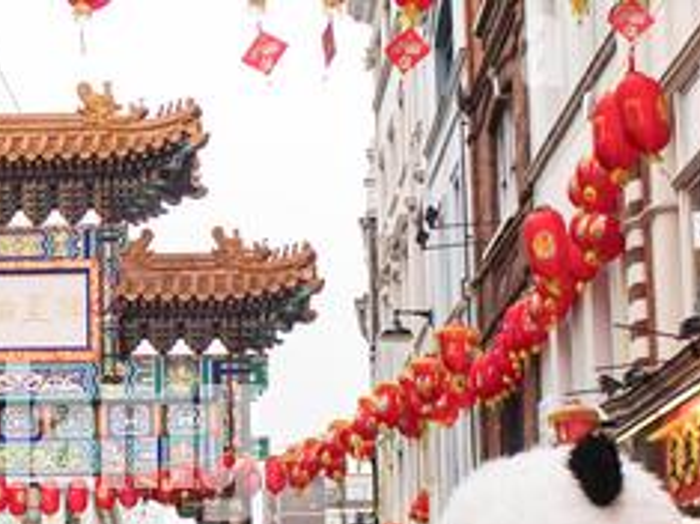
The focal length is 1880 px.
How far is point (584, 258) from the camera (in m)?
14.992
